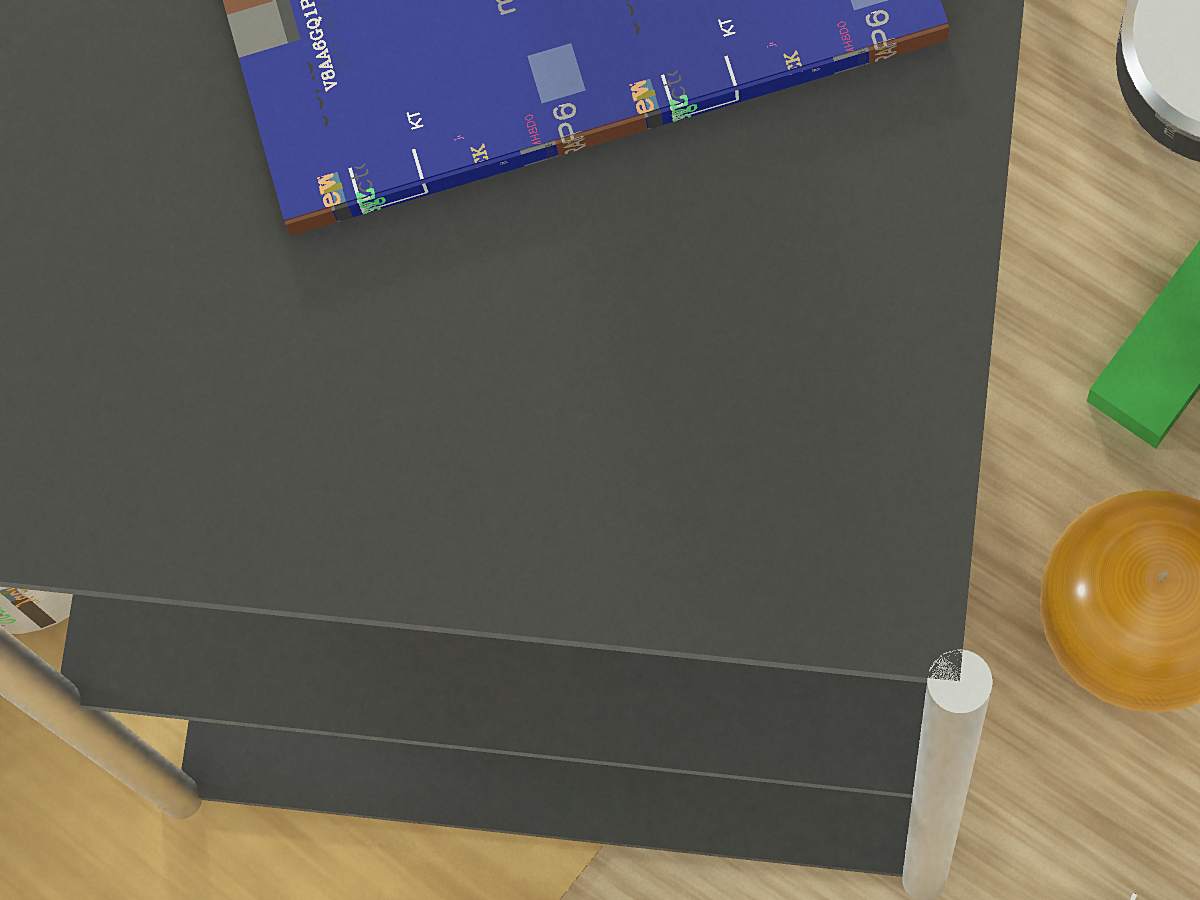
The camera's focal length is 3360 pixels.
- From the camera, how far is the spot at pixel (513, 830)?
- 4.0 ft.
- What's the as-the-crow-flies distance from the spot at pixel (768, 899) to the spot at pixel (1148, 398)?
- 0.8 ft.
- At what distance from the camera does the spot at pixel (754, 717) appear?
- 3.4 ft.
